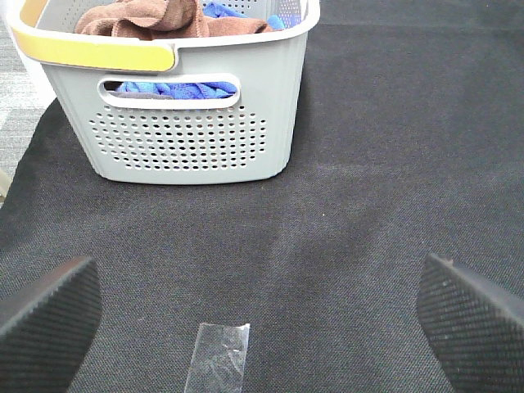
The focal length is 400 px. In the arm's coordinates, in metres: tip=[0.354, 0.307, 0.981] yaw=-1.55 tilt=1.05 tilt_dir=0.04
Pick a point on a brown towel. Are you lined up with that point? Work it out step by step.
Brown towel: pixel (155, 17)
Where the gripper would land if lowered vertically: below the image
Error right in the image ≈ -0.110 m
Error up in the image ≈ 0.346 m
Image right, in the arm's axes = (cos(yaw), sin(yaw)) = (cos(-1.55), sin(-1.55)) = (0.021, -1.000)
Image up, in the arm's axes = (-sin(yaw), cos(yaw)) = (1.000, 0.021)
Move = error right × image right + error up × image up = -0.110 × (0.021, -1.000) + 0.346 × (1.000, 0.021) = (0.344, 0.117) m
Goal = tip + move = (0.354, 0.307) + (0.344, 0.117) = (0.698, 0.424) m
Length of the move = √(0.344² + 0.117²) = 0.363 m
Lined up (within 0.02 m)? 0.363 ≥ 0.02, so no
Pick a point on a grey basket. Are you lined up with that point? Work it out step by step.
Grey basket: pixel (189, 130)
Where the gripper would land if lowered vertically: below the image
Error right in the image ≈ -0.069 m
Error up in the image ≈ 0.233 m
Image right, in the arm's axes = (cos(yaw), sin(yaw)) = (cos(-1.55), sin(-1.55)) = (0.021, -1.000)
Image up, in the arm's axes = (-sin(yaw), cos(yaw)) = (1.000, 0.021)
Move = error right × image right + error up × image up = -0.069 × (0.021, -1.000) + 0.233 × (1.000, 0.021) = (0.232, 0.074) m
Goal = tip + move = (0.354, 0.307) + (0.232, 0.074) = (0.586, 0.381) m
Length of the move = √(0.232² + 0.074²) = 0.244 m
Lined up (within 0.02 m)? 0.244 ≥ 0.02, so no
